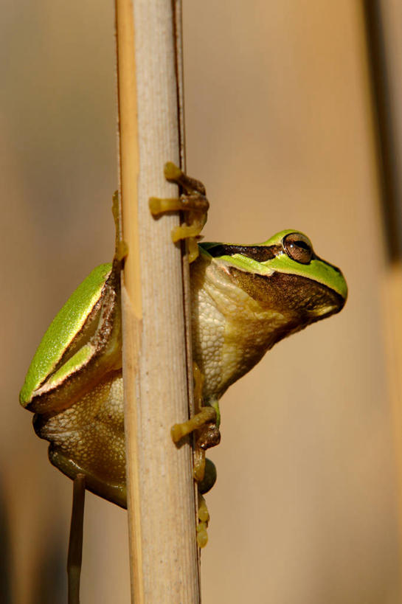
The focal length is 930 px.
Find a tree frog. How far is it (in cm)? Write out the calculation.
Pixel: (220, 341)
Endpoints: (37, 432), (309, 243)
Apparent size = √((309 - 37)² + (432 - 243)²) = 331 px
Real size ≈ 3.8 cm
Distance = focal length × real size / apparent size = 930 × 3.8 / 331 = 10.7 cm
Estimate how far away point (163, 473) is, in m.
0.083
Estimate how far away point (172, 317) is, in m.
0.082
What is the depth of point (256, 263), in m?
0.106
